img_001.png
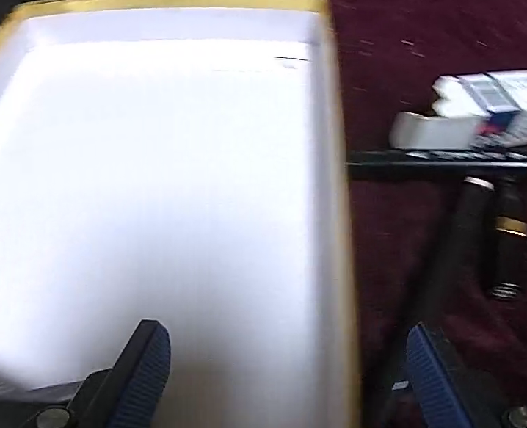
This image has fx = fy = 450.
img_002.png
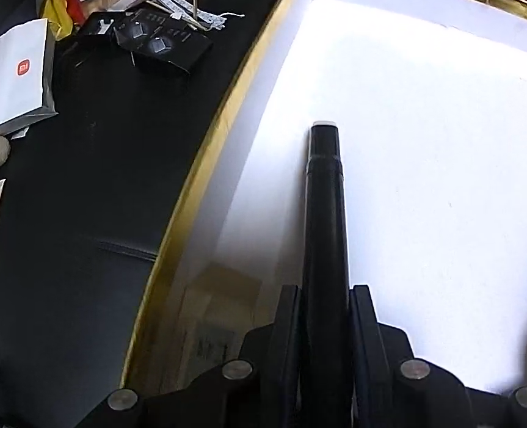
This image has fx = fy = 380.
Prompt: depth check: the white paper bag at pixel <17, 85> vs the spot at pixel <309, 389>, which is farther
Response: white paper bag at pixel <17, 85>

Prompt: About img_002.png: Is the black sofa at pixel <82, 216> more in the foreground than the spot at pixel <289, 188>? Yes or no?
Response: No.

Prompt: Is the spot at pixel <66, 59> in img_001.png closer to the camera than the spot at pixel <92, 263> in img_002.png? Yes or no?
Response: Yes.

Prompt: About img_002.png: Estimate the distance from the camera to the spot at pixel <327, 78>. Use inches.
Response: 7.6

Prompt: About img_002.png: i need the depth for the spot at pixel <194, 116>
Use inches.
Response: 25.5

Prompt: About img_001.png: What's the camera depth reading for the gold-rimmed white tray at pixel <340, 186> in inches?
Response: 7.4

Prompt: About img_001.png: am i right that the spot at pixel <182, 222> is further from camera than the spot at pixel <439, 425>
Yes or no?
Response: Yes.

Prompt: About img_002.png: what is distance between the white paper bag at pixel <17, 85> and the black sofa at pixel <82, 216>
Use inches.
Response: 13.0

